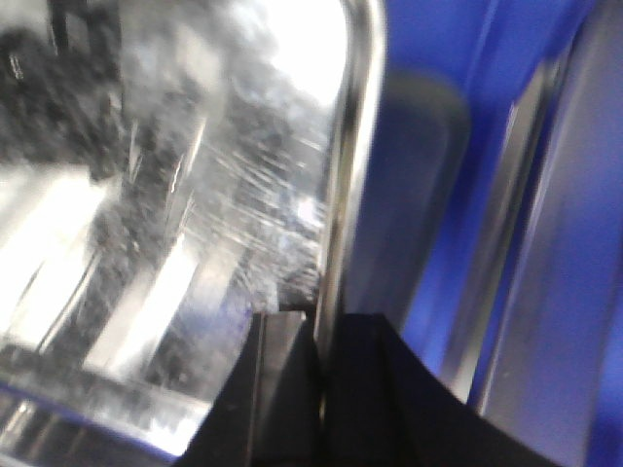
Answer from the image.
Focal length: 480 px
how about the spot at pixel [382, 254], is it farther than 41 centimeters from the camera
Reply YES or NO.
NO
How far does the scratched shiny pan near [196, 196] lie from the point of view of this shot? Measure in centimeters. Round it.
15 centimeters
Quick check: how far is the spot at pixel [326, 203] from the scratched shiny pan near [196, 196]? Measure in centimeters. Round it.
4 centimeters
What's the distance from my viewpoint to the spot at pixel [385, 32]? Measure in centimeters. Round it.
24 centimeters
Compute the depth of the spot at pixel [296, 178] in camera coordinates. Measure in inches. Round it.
5 inches
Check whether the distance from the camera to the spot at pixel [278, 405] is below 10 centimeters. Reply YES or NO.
YES
